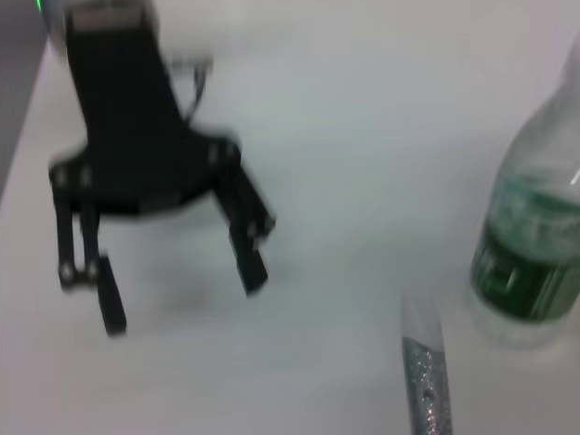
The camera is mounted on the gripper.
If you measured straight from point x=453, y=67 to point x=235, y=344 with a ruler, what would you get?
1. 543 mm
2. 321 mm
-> 2
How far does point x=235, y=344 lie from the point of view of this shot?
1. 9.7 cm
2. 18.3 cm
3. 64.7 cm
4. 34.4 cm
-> 4
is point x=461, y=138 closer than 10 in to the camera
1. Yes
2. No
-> 2
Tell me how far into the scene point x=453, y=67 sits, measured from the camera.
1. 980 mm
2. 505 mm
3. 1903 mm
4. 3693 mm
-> 2
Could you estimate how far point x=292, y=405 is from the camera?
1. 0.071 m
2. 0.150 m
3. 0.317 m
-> 3
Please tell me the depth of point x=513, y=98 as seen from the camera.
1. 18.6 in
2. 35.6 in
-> 1
